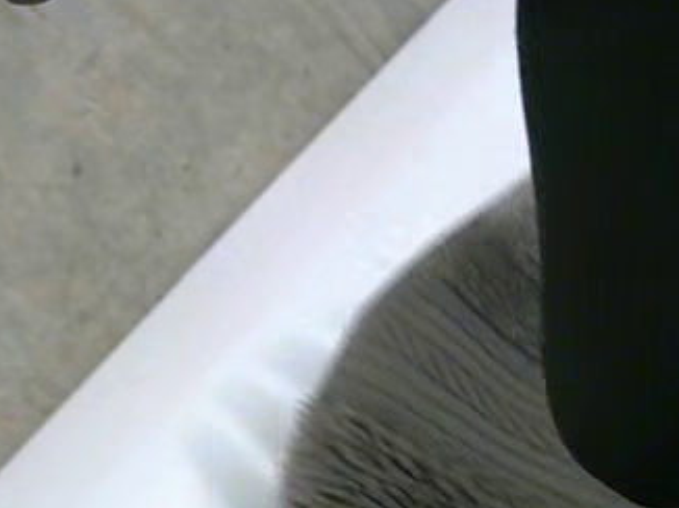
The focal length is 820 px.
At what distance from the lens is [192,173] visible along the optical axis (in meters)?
0.55

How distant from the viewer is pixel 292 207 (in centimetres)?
50.6

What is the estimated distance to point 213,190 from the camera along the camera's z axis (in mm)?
552

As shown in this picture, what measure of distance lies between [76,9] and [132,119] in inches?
3.01

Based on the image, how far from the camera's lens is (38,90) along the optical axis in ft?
1.64

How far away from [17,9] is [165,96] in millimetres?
105

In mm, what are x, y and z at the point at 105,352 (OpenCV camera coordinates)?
(-155, 65, 531)

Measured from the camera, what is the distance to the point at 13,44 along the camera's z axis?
49.0 cm

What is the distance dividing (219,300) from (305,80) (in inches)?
7.08

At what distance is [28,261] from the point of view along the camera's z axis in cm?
50.6

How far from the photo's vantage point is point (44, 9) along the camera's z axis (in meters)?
0.49

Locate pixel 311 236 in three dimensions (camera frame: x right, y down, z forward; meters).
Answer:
(-0.016, -0.010, 0.460)

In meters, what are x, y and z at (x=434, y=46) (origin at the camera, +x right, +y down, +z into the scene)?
(0.062, -0.137, 0.546)

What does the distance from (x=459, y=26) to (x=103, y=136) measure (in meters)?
0.24

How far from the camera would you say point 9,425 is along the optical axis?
1.677 feet

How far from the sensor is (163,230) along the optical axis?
0.54 meters

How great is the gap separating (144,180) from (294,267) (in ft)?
0.48
